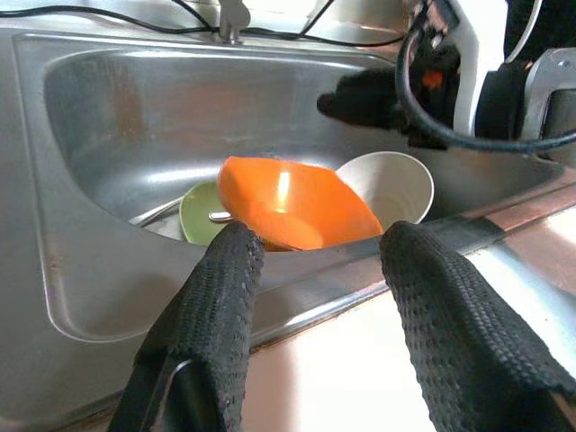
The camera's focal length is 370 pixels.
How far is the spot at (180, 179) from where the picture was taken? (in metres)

Looks like 0.50 metres.

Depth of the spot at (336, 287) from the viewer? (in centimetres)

Somewhere near 16 centimetres.

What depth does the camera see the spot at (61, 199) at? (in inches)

7 inches.

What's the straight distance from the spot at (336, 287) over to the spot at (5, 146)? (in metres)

I get 0.20 metres.

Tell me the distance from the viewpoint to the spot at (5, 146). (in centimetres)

Depth: 20 centimetres.

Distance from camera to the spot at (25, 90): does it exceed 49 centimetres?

no

